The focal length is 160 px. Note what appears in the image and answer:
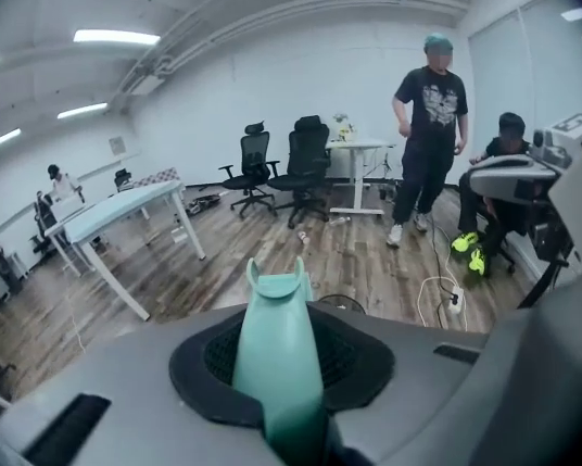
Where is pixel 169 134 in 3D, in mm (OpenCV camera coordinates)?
(-3027, -2481, 3081)

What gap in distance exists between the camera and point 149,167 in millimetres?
3815

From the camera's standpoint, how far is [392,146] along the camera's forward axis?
1.251 meters

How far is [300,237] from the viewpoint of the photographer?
1507 mm

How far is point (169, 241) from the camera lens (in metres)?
1.733

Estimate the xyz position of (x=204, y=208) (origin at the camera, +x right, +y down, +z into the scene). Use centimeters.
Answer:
(-140.0, -39.8, 243.0)

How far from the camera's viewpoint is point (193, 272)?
127.8 centimetres

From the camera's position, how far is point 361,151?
4.499 ft

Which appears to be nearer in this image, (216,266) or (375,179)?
(216,266)

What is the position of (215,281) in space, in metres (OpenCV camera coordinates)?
(-0.579, 0.387, 1.174)

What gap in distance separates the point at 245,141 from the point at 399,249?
2274 millimetres

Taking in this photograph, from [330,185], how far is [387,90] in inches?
67.48

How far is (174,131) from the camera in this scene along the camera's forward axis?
3025 millimetres

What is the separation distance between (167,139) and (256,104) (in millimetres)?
2708

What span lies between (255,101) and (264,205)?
1.938 m

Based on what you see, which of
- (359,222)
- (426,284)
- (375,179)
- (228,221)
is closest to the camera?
(426,284)

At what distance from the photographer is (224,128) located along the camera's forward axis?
2.759 m

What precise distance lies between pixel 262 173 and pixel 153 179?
2280 millimetres

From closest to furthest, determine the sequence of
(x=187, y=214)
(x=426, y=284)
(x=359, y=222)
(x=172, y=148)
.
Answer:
1. (x=426, y=284)
2. (x=359, y=222)
3. (x=187, y=214)
4. (x=172, y=148)

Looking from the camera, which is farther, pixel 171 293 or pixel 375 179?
pixel 375 179

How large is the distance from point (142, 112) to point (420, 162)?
6.050 metres

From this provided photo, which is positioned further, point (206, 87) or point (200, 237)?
point (206, 87)

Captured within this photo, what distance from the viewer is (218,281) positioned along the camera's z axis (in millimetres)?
1172
